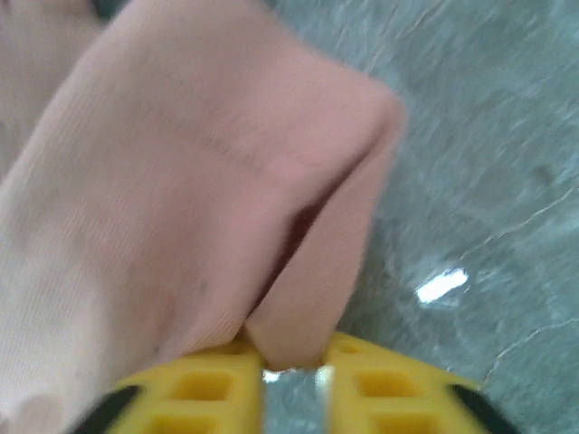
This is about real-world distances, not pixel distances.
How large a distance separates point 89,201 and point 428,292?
0.09 metres

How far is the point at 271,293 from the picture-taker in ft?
0.27

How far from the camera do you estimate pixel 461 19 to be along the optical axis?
3.06 inches

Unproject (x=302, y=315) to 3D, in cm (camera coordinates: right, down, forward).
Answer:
(0.2, 2.4, 8.3)

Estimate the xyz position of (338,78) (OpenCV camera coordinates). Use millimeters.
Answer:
(10, -31, 80)

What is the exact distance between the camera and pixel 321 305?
0.08 metres

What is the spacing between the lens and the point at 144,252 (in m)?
0.08

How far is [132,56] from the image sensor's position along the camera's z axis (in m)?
0.08

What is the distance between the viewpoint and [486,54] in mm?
79

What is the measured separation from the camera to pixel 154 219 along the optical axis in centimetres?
8.4

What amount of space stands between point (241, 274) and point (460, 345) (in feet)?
0.20

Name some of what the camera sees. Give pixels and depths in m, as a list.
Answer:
- shirt (180,180): 0.084 m

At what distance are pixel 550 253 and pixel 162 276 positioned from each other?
0.316ft

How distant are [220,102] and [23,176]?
0.05 meters

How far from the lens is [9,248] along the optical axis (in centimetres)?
8.3
